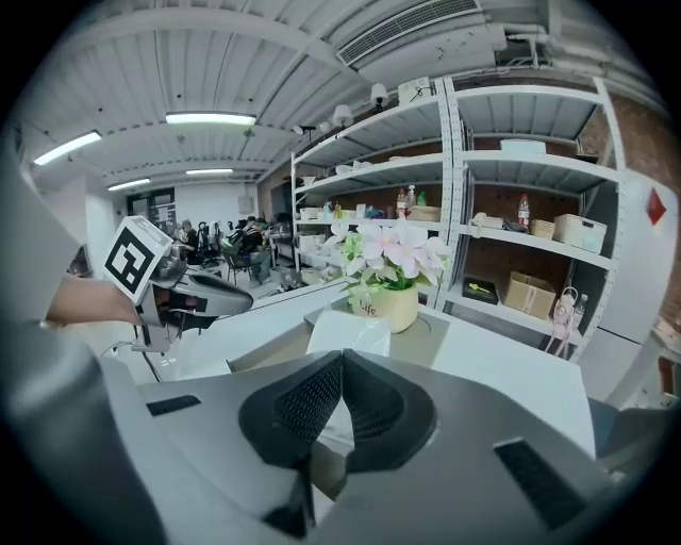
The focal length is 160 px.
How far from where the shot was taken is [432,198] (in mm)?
1360

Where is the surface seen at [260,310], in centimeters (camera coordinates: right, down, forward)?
(-23.3, 10.7, 42.1)

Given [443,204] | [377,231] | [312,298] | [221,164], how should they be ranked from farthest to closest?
1. [221,164]
2. [443,204]
3. [312,298]
4. [377,231]

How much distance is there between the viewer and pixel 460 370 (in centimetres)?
22.3

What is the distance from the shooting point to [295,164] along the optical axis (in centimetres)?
190.7

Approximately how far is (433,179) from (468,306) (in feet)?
3.66

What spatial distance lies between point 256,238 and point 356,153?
6.270ft

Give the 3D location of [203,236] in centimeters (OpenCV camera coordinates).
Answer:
(-376.4, -97.0, 353.3)

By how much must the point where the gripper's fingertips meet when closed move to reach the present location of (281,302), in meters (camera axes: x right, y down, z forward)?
(-0.177, 0.039, 0.359)

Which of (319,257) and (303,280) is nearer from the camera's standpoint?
(319,257)

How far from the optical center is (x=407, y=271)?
196mm

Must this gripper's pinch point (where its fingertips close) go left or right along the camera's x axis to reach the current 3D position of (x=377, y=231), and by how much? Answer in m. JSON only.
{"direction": "right", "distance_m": 0.053}

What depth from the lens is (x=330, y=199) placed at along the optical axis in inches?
94.95

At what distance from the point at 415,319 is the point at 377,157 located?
2.02 m

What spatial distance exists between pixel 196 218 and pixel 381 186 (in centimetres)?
590.6

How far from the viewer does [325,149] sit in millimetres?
1520

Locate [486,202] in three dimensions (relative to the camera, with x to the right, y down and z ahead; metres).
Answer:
(1.211, -0.587, 1.023)

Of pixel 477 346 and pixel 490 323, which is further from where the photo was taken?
pixel 490 323

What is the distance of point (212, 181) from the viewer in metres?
4.10

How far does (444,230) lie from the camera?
839 millimetres

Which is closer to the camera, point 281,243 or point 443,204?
point 443,204

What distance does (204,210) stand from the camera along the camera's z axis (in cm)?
426.7

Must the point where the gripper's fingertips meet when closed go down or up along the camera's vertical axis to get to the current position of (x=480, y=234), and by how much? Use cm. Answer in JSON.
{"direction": "up", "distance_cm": 25.4}

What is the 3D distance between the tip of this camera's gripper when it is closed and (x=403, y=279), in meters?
0.18

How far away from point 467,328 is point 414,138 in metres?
1.73

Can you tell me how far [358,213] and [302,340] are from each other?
1.36m

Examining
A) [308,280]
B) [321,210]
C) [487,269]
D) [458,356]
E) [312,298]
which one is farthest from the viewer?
[308,280]
